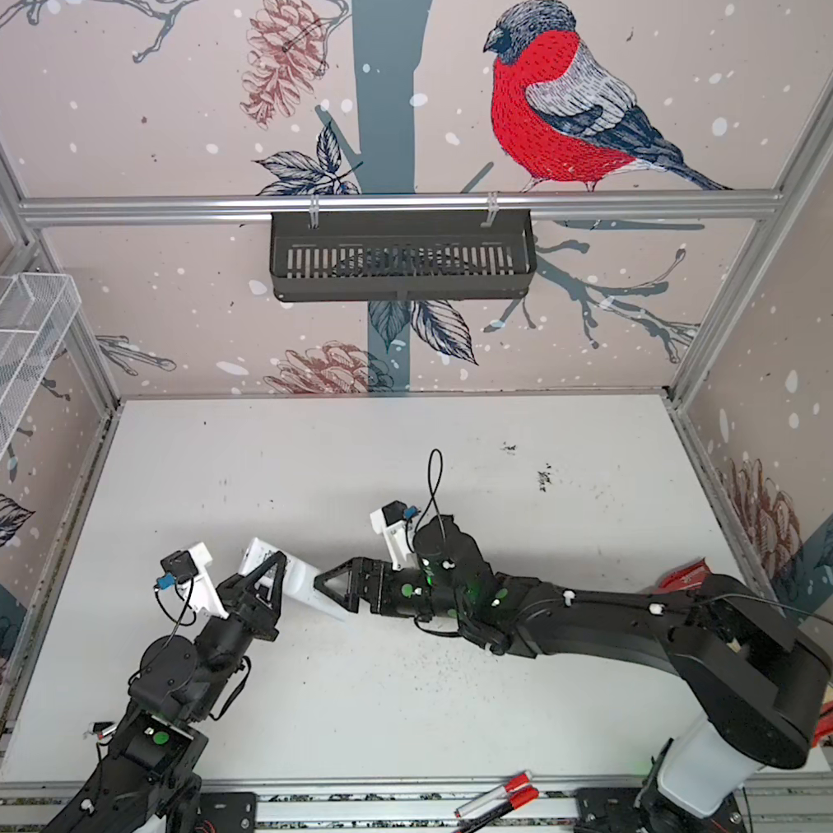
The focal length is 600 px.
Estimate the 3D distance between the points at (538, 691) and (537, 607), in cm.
31.4
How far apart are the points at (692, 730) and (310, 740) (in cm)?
47.9
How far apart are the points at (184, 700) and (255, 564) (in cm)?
17.8
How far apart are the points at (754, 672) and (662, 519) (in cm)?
63.1
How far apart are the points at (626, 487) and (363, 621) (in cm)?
54.5
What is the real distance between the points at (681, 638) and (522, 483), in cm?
63.7
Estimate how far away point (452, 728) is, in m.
0.832
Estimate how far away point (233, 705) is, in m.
0.677
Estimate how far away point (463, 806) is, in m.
0.769
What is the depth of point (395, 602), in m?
0.746
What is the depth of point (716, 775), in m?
0.550
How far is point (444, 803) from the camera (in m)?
0.774
